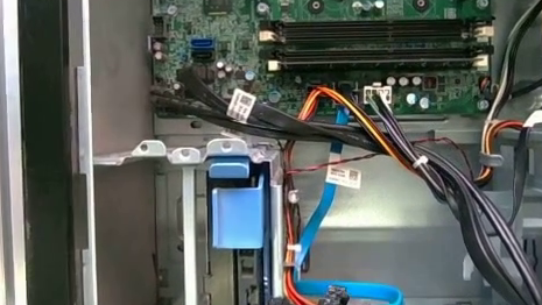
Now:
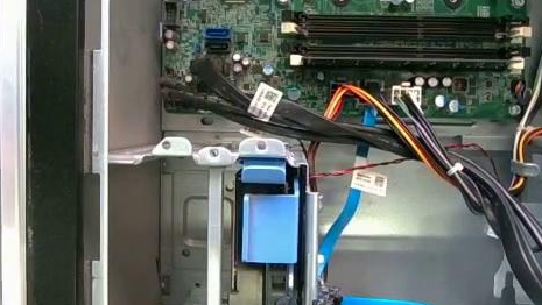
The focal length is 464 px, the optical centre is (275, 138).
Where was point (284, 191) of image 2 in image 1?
[251, 185]
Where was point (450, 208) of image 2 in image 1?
[426, 199]
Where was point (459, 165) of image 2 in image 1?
[424, 158]
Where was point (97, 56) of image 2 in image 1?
[80, 72]
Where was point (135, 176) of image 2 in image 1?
[126, 176]
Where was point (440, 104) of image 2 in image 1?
[411, 101]
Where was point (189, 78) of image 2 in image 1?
[177, 86]
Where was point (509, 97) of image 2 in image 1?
[477, 92]
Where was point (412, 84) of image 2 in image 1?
[383, 84]
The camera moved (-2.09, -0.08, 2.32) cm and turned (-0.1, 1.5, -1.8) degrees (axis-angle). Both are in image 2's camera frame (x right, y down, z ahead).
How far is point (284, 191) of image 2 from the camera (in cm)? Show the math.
Same point in image 1: (251, 185)
Lens distortion: small
Corrected for the turn = (251, 185) rotated by (0.1, -1.5, 1.8) degrees = (237, 183)
Parallax in x = 237 - 284 = -47 px
Pixels from centre = 237 - 275 = -38 px
Depth = (focal length · move right - pixels from centre · move ahead) / parallax = (464 · (-2.09) - (-38) · 2.32) / (-47) = (-969.76 - (-88.16)) / (-47) = -881.6 / (-47) = 18.8 cm
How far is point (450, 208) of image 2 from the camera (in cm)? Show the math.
Same point in image 1: (426, 199)
Lens distortion: small
Corrected for the turn = (426, 199) rotated by (0.1, -1.5, 1.8) degrees = (411, 202)
Parallax in x = 411 - 450 = -39 px
Pixels from centre = 411 - 275 = 136 px
Depth = (focal length · move right - pixels from centre · move ahead) / parallax = (464 · (-2.09) - 136 · 2.32) / (-39) = (-969.76 - 315.52) / (-39) = -1285.28 / (-39) = 33.0 cm
